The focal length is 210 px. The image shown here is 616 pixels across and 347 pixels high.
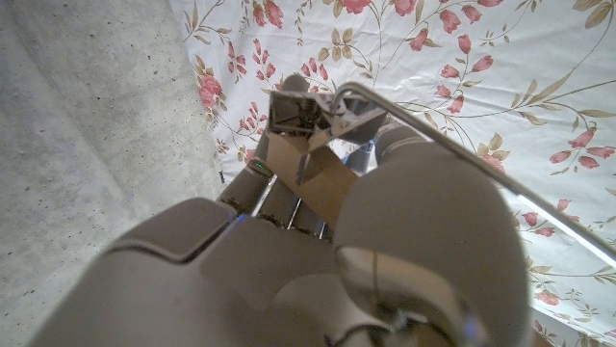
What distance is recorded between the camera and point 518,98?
299mm

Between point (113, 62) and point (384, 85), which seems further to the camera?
point (113, 62)

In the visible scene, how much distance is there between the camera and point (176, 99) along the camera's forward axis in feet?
2.062

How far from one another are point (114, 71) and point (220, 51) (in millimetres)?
238

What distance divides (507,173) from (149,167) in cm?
83.6

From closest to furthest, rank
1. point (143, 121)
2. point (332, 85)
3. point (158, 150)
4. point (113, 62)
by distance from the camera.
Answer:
point (332, 85)
point (113, 62)
point (143, 121)
point (158, 150)

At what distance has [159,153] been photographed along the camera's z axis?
633 mm

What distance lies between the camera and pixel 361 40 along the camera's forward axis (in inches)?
13.28

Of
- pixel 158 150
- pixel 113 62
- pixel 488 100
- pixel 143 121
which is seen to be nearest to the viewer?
pixel 488 100

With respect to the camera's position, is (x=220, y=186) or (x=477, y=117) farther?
(x=220, y=186)

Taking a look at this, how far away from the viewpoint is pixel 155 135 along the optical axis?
1.980 ft

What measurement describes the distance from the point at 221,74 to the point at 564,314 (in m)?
0.882

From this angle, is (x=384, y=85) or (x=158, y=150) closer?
(x=384, y=85)

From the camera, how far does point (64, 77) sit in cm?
39.3

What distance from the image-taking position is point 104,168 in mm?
505

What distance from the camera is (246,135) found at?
0.564 m

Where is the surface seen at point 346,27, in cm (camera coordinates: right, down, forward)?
(5.3, -22.2, 33.5)

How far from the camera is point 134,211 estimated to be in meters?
0.615

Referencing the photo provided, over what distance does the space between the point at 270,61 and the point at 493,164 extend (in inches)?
16.98

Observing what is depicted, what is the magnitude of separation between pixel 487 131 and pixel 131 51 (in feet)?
2.377

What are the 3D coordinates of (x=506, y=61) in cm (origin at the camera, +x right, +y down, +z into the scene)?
(25.8, -14.6, 28.3)

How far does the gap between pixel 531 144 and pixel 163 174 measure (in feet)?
2.856

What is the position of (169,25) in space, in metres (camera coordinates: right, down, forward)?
(-0.359, -0.362, 0.540)
